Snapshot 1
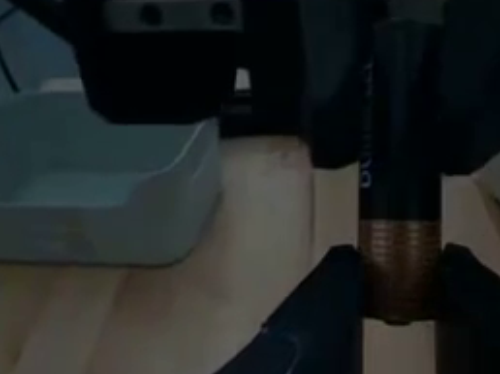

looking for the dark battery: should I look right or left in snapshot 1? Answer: right
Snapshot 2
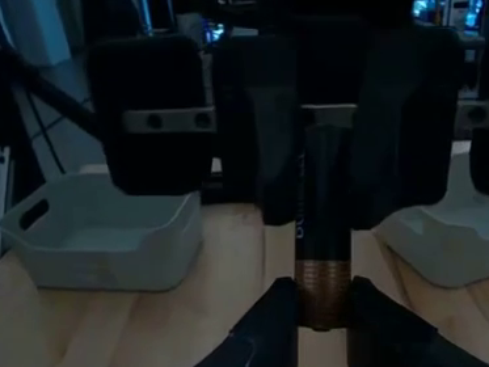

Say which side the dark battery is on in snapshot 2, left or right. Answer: right
